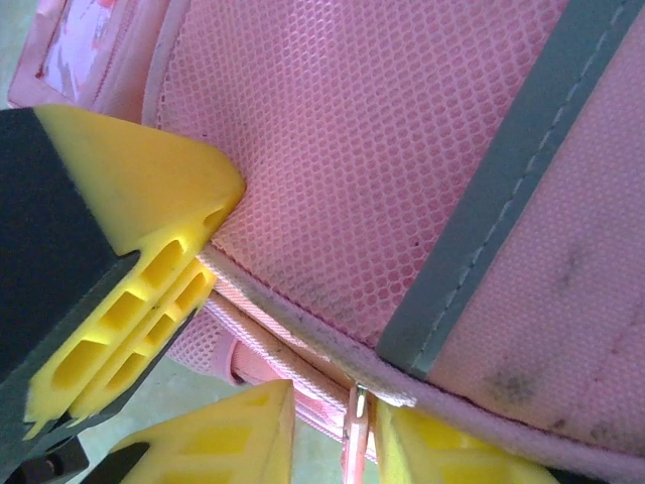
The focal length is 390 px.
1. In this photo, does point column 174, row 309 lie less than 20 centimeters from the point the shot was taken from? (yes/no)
Yes
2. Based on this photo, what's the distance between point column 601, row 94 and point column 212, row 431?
distance from point column 601, row 94 to point column 212, row 431 is roughly 8.7 centimeters
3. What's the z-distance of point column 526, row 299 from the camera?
The camera is separated from point column 526, row 299 by 6.5 centimeters.
